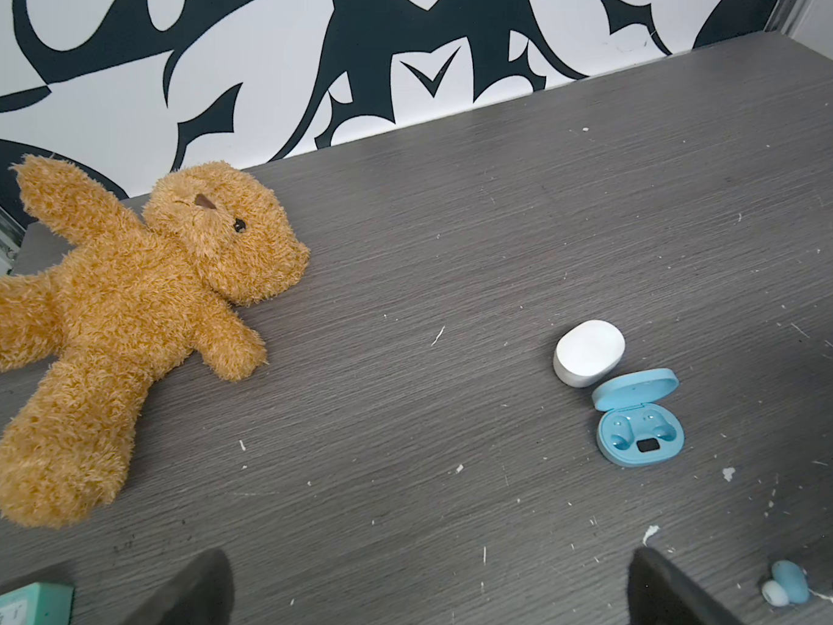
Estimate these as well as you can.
The way the teddy bear at pixel x=138, y=295 must go, vertically in the frame, to land at the light blue charging case at pixel x=639, y=429 is down.
Since the teddy bear at pixel x=138, y=295 won't move, the light blue charging case at pixel x=639, y=429 must go to the left in the image to meet it.
